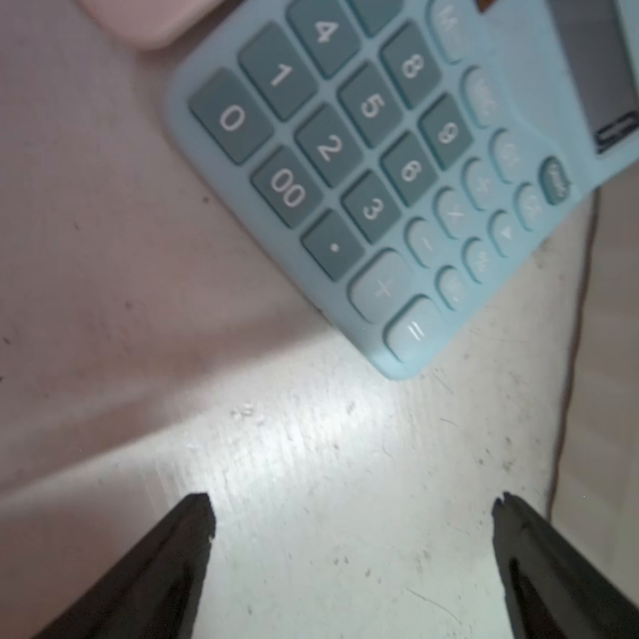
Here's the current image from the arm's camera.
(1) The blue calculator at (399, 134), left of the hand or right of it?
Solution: For the blue calculator at (399, 134), it's right.
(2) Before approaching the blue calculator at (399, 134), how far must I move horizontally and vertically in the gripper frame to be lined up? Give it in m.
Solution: You'd move 0.016 m to the right and 0.084 m up.
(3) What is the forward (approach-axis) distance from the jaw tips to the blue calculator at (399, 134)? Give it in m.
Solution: 0.061 m along the approach axis.
